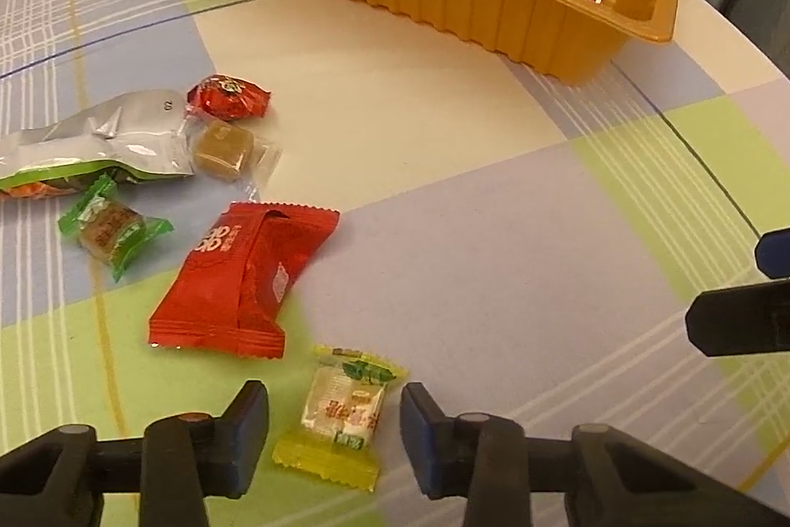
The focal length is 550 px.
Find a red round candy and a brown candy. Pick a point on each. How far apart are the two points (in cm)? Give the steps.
Red round candy: at (229, 97), depth ≈ 23.4 cm
Brown candy: at (223, 151), depth ≈ 21.8 cm
Gap in the image plane ≈ 2.8 cm
Depth gap = 23.4 - 21.8 = 1.6 cm
Total distance = √(gap in the image plane² + depth gap²) = √(2.8² + 1.6²) = 3.2 cm
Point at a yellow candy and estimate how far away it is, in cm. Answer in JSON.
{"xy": [340, 416], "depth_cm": 16.1}
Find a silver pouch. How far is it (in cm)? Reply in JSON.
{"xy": [72, 145], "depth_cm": 20.9}
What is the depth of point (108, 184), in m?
0.208
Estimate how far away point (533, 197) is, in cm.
22.4
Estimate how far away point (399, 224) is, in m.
0.215
